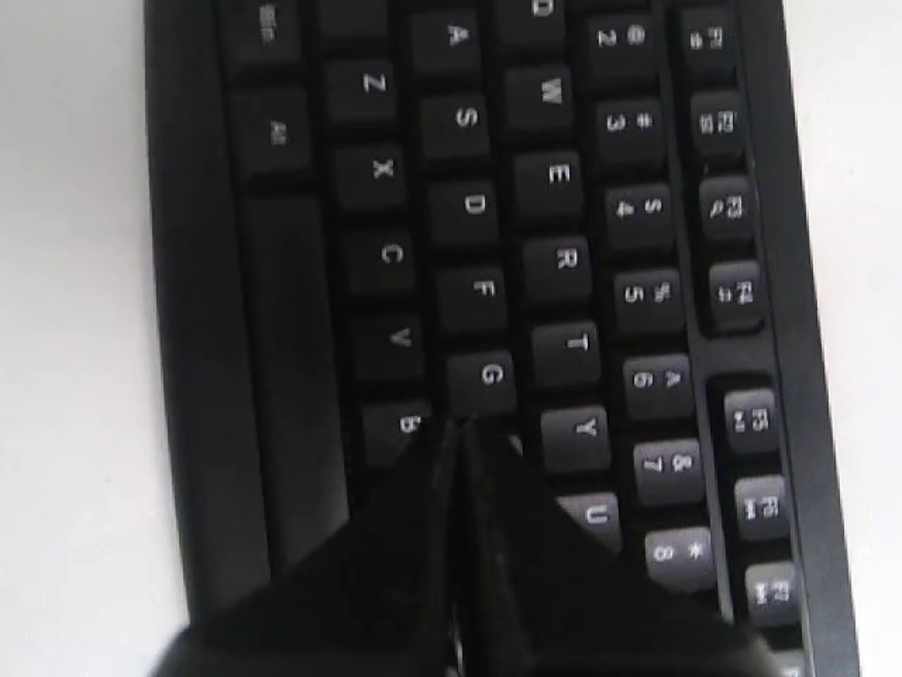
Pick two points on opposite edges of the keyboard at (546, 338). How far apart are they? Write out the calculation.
True size ≈ 14.4 cm
Opposite edges: (161, 338), (818, 338)
Size in the image = 818 − 161 = 657 px
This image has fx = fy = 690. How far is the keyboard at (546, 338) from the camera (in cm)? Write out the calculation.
Distance = focal length × true size / size in the image = 690 × 14.4 / 657 = 15.1 cm
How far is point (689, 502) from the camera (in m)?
0.15
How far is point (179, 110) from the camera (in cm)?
15.1
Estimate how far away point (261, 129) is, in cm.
14.8
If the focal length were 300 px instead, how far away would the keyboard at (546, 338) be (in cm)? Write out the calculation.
Distance = focal length × true size / size in the image = 300 × 14.4 / 657 = 6.6 cm
